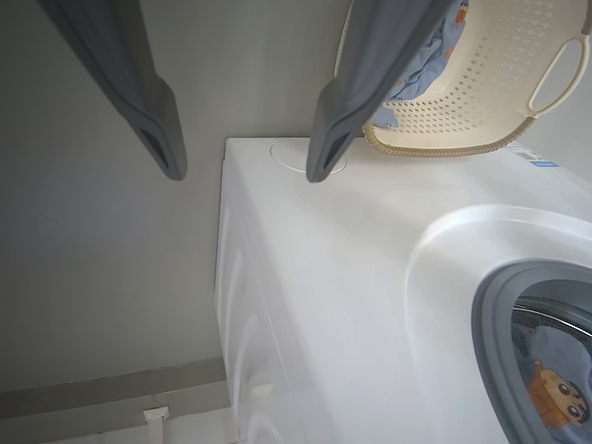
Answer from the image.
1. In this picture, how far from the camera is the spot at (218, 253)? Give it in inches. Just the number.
22.5
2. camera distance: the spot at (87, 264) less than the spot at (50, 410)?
Yes.
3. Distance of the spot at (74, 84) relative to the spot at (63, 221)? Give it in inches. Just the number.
8.9
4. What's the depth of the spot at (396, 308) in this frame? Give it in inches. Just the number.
10.0
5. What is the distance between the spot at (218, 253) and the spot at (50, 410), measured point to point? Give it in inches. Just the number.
25.0
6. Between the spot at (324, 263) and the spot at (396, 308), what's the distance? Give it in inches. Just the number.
2.7
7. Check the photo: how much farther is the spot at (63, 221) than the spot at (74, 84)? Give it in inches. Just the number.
4.3
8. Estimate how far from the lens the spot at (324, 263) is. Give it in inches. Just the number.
10.9
